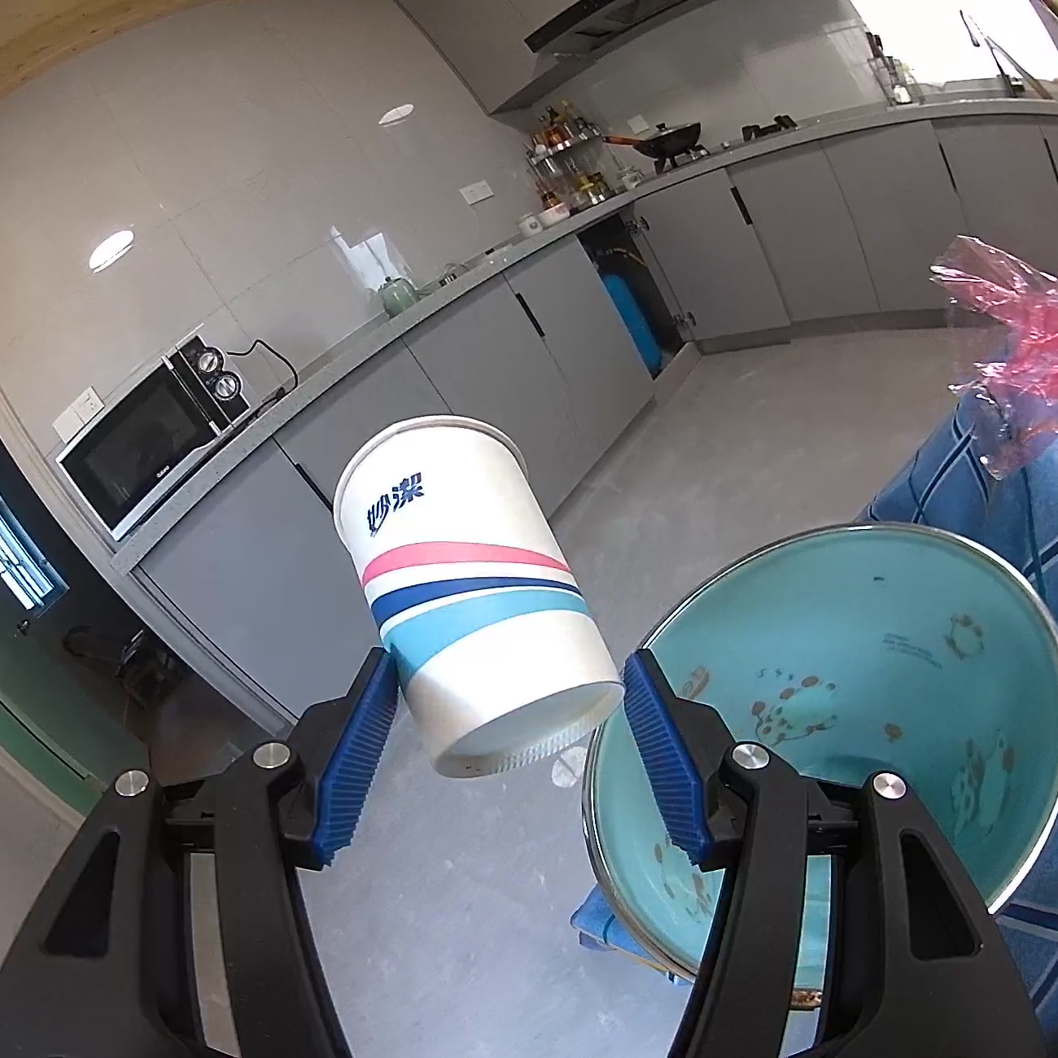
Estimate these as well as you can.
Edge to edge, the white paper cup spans 2.0 inches.
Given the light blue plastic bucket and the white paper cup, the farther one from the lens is the light blue plastic bucket.
